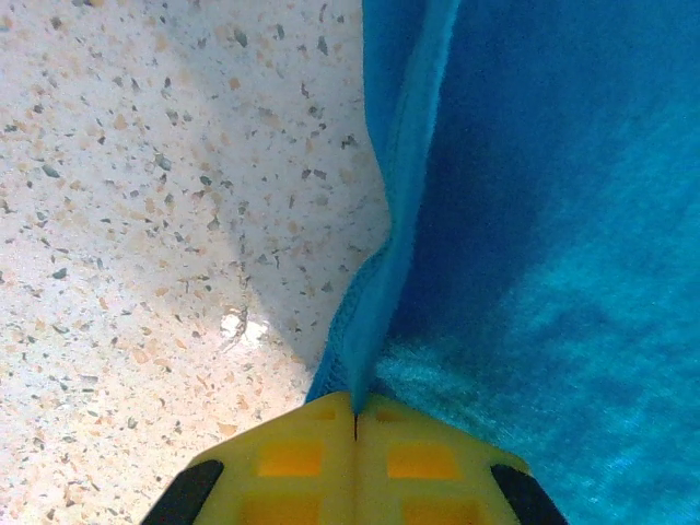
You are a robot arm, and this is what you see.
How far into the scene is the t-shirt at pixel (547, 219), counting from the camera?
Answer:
0.093 m
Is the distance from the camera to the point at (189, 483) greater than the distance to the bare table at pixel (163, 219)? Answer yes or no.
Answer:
No
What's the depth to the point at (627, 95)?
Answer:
0.084 m
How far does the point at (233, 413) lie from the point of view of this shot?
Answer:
0.115 m
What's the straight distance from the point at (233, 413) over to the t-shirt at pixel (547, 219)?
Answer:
0.093 m
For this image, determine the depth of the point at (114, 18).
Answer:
0.089 m
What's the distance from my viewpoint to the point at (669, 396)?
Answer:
0.101 m
